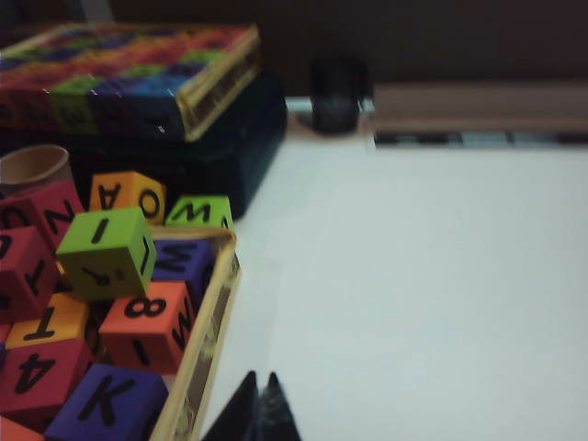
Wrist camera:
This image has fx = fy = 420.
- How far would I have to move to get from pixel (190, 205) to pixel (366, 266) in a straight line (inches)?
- It's about 8 inches.
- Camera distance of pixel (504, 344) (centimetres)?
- Close to 35 centimetres.
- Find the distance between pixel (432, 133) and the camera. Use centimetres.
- It's 67 centimetres away.
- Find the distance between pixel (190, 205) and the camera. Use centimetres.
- Maybe 44 centimetres.
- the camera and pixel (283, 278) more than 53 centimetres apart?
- Nope
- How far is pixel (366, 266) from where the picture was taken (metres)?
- 0.43 metres or so.
